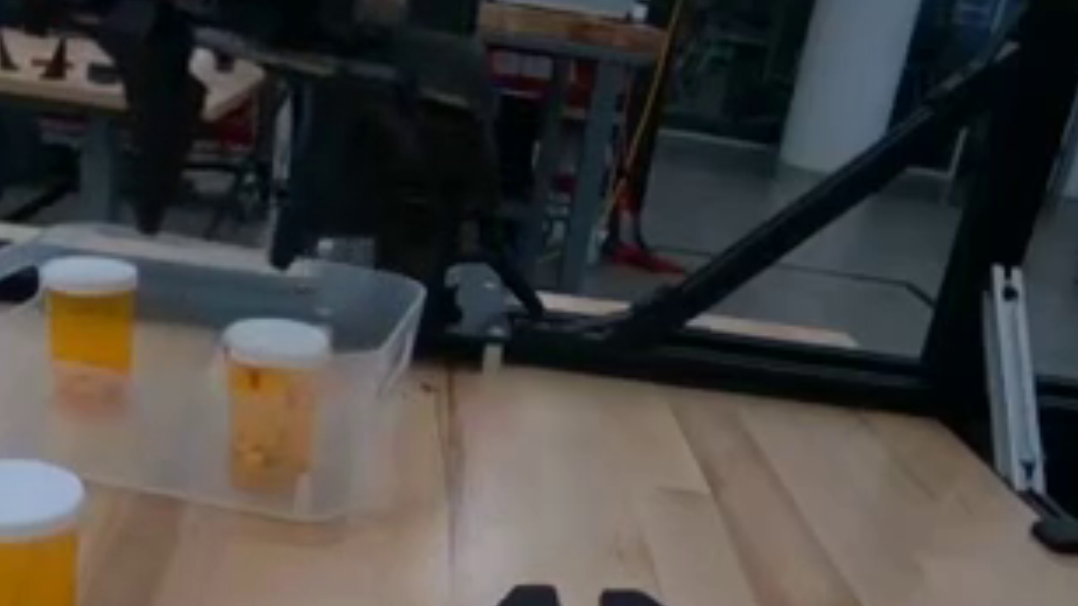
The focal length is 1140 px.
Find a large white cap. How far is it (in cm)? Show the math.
Pixel: (271, 341)
Opposite edges: (225, 339), (329, 347)
Apparent size = √((329 − 225)² + (347 − 339)²) = 104 px
Physical size ≈ 4.6 cm
Depth = focal length × physical size / apparent size = 1140 × 4.6 / 104 = 50.4 cm
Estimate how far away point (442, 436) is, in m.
0.633
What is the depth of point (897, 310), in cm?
325.6
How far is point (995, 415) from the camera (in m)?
0.735
